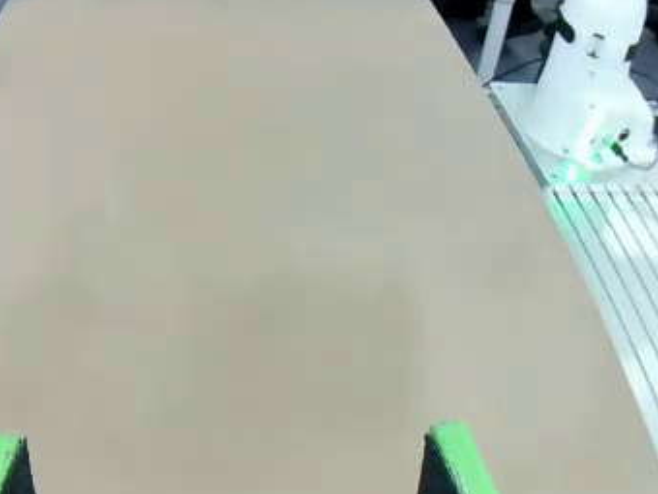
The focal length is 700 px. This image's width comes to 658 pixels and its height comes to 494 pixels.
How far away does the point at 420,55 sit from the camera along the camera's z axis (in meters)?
0.84

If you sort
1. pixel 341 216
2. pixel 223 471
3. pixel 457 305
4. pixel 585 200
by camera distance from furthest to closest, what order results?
pixel 585 200
pixel 341 216
pixel 457 305
pixel 223 471

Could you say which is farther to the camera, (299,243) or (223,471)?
(299,243)

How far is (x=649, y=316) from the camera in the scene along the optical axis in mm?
779

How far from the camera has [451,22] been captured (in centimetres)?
298.5

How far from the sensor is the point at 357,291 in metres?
0.56

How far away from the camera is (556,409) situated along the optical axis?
1.649ft

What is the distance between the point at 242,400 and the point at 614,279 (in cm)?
53.4

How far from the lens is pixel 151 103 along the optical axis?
2.342 ft

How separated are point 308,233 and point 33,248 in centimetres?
23.5

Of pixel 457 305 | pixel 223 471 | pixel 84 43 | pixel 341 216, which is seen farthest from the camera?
pixel 84 43

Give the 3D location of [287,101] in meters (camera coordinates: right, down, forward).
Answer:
(-0.042, -0.155, 0.741)

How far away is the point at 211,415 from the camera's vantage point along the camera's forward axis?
0.47m

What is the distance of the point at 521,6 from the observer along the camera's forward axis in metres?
2.85

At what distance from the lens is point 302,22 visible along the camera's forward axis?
2.871 feet

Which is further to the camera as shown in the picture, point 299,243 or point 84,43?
point 84,43

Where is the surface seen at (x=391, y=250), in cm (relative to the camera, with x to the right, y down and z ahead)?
(5.4, 0.3, 59.9)

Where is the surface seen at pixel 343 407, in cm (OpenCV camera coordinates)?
(1.2, 11.2, 48.5)

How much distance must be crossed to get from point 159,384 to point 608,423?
0.34 m

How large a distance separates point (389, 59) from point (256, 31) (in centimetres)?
16.9

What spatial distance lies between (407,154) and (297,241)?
0.17 m

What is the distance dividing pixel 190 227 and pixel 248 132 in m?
0.15
